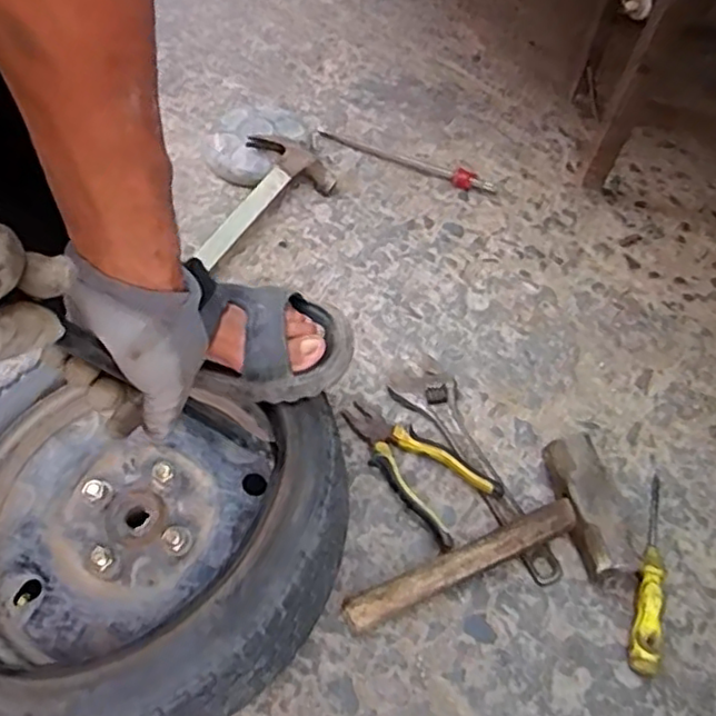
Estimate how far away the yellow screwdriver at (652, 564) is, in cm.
69.4
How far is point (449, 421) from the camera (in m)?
0.742
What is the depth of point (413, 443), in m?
0.737
